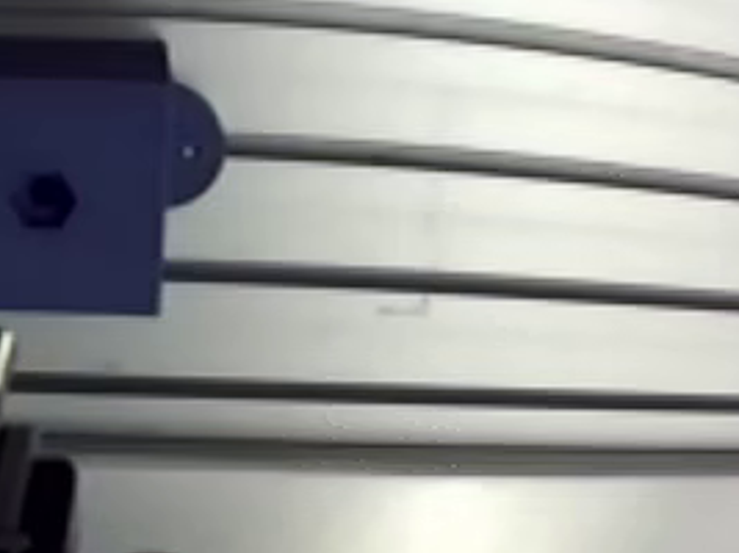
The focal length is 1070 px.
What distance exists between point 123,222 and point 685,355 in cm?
26.3

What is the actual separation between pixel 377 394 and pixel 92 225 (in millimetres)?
166

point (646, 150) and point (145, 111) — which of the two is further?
point (646, 150)

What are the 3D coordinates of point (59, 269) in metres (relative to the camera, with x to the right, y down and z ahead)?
(-0.094, -0.003, 0.313)

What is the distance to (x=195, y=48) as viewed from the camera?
0.36 m

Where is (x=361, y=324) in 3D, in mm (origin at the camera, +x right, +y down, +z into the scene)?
(-3, 19, 420)

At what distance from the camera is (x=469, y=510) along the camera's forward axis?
1.486 ft

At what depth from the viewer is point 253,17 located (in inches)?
14.56

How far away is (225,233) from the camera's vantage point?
0.39 meters

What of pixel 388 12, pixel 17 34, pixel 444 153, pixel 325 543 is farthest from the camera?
pixel 325 543

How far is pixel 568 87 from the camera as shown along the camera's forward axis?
0.40 metres

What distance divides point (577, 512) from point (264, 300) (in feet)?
0.58

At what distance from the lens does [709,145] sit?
16.51 inches

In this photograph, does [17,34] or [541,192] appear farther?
[541,192]

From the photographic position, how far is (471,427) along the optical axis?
0.45 metres

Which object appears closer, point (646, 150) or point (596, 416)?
point (646, 150)

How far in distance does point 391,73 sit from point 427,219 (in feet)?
0.19

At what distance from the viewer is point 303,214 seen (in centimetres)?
39.7

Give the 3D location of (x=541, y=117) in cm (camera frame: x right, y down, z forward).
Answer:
(6.7, -6.1, 40.1)

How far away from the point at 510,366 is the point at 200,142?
161 millimetres

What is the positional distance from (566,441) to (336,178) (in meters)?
0.16

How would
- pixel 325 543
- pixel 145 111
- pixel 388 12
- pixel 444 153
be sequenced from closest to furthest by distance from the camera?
pixel 145 111, pixel 388 12, pixel 444 153, pixel 325 543

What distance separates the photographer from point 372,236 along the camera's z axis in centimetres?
40.6
